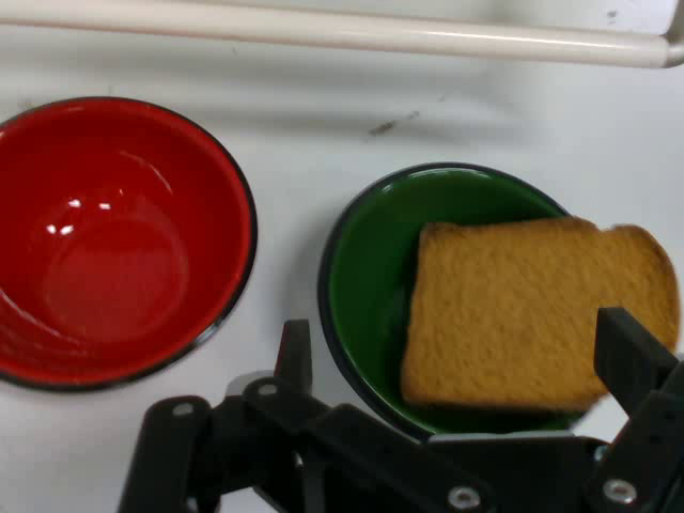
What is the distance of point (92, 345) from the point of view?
0.336 meters

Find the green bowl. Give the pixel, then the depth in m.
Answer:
(369, 290), 0.352 m

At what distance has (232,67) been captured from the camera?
0.415 metres

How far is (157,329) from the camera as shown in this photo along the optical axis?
0.345 m

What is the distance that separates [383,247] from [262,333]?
0.270 feet

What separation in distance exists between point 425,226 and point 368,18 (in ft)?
0.374

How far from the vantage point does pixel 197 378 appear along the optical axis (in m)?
0.345

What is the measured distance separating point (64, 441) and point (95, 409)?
2.0 cm

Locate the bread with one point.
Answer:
(533, 314)

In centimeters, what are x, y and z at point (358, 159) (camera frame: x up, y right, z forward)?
(6.0, 1.0, 40.4)

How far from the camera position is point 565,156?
1.386ft

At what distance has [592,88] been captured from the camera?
1.459 feet

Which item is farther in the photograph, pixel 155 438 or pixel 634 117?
pixel 634 117

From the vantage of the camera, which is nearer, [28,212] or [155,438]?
[155,438]

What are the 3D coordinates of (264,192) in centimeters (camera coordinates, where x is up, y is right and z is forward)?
(3.8, -4.7, 38.9)

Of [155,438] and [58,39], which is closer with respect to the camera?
[155,438]

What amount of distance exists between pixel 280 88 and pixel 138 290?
15.7cm

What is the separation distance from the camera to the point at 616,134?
0.433 m

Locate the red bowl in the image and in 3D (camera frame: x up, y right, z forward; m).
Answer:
(118, 242), at (0.008, -0.125, 0.362)

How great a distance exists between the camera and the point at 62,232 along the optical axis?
35.6 centimetres
